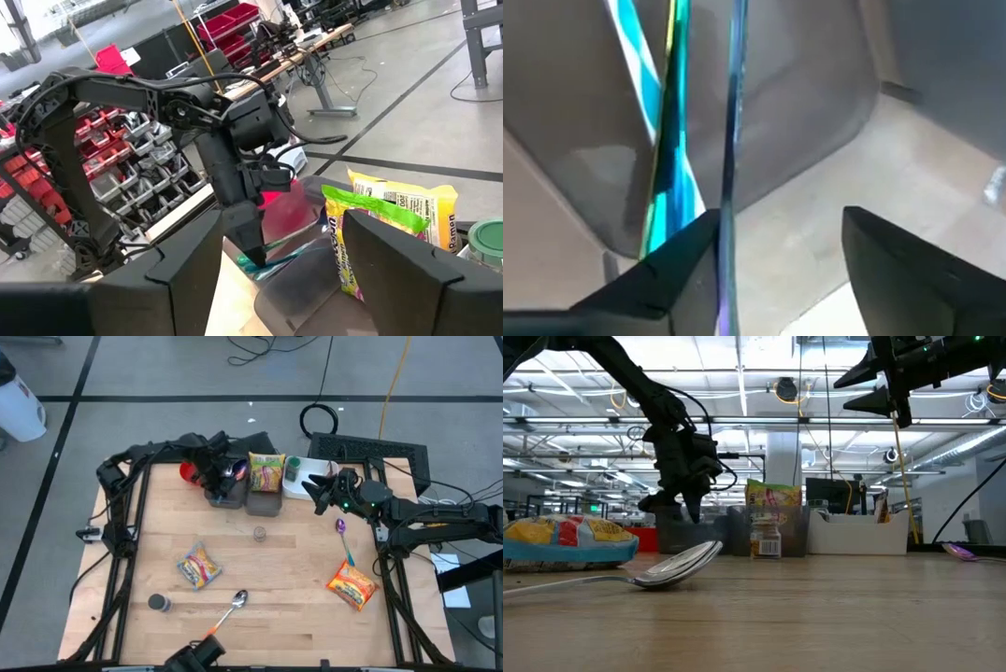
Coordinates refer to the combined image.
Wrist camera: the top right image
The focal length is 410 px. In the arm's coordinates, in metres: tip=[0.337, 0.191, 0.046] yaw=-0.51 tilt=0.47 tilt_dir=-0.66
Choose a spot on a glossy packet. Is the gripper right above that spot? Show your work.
Glossy packet: at (667, 108)
Where the gripper would land: (716, 158)
Gap right in the picture: about -0.018 m
Gap up in the picture: about 0.023 m
Picture right, in the arm's axes = (cos(yaw), sin(yaw)) = (cos(-0.51), sin(-0.51)) = (0.873, -0.488)
Picture up, in the arm's axes = (-sin(yaw), cos(yaw)) = (0.488, 0.873)
Move = gap right * picture right + gap up * picture up = -0.018 * (0.873, -0.488) + 0.023 * (0.488, 0.873) = (-0.004, 0.029) m
Target = tip + move = (0.337, 0.191) + (-0.004, 0.029) = (0.333, 0.220) m
Distance to move = sqrt((-0.004)^2 + 0.029^2) = 0.029 m
Lined up (within 0.02 m)? 0.029 >= 0.02, so no
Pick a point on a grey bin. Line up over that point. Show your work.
Grey bin: at (764, 83)
Where the gripper would land: (716, 158)
Gap right in the picture: about 0.019 m
Gap up in the picture: about 0.026 m
Picture right, in the arm's axes = (cos(yaw), sin(yaw)) = (cos(-0.51), sin(-0.51)) = (0.873, -0.488)
Picture up, in the arm's axes = (-sin(yaw), cos(yaw)) = (0.488, 0.873)
Move = gap right * picture right + gap up * picture up = 0.019 * (0.873, -0.488) + 0.026 * (0.488, 0.873) = (0.029, 0.013) m
Target = tip + move = (0.337, 0.191) + (0.029, 0.013) = (0.366, 0.204) m
Distance to move = sqrt(0.029^2 + 0.013^2) = 0.032 m
Lined up already (within 0.02 m)? 0.032 >= 0.02, so no
